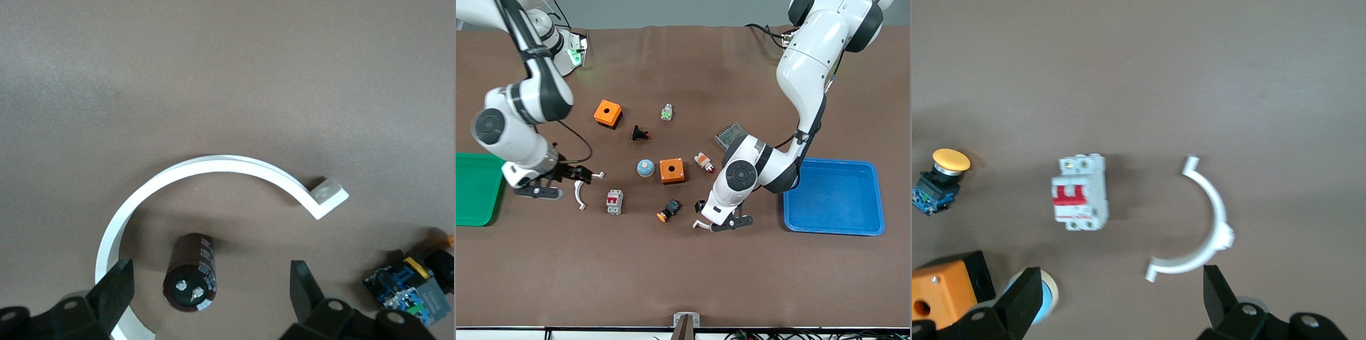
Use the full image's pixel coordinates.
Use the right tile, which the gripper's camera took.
**How far forward, along the gripper's axis, is the circuit breaker seen at (1081,193) from the tips of the jaws? In m, please.**
Around 0.102 meters.

**How far forward, along the gripper's axis, is the orange-capped button seen at (940,177) from the tips of the jaws? In m, please.**
Around 0.160 meters.

**How far forward, along the gripper's axis, is the small white curved clip seen at (1221,235) from the tips of the jaws? In m, please.**
Around 0.132 meters.

**The circuit breaker seen at (1081,193) is the target. How far do I shift sideways and vertically to align? In m, please.**
Left by 0.045 meters, up by 0.027 meters.

**Lateral offset, tool tip to the orange-capped button seen at (940,177)? In m, please.**
Left by 0.221 meters.

**To center the gripper's aim on the orange-capped button seen at (940,177), which vertical direction in the camera picture?**
Up.

